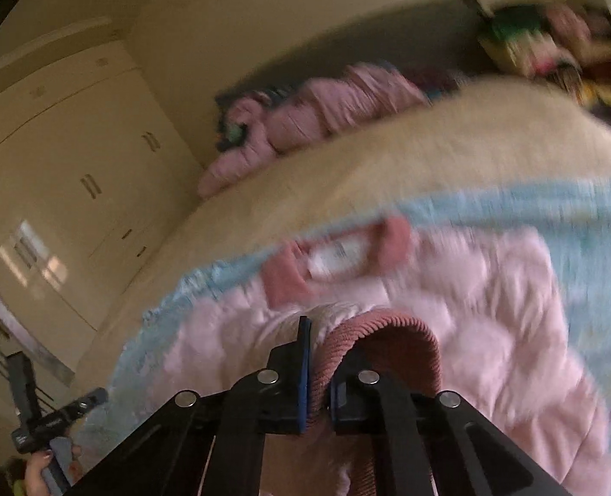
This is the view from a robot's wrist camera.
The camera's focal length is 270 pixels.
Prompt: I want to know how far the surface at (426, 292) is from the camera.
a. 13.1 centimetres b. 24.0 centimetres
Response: b. 24.0 centimetres

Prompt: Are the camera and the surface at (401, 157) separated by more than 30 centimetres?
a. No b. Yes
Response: b. Yes

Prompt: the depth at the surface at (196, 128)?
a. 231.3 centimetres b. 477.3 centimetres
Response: a. 231.3 centimetres

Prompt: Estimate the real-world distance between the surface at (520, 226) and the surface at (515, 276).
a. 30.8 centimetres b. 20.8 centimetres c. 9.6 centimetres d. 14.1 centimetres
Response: d. 14.1 centimetres

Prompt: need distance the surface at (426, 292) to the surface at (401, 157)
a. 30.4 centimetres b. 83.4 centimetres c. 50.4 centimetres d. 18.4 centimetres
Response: c. 50.4 centimetres

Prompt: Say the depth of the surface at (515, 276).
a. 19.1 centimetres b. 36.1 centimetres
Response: a. 19.1 centimetres

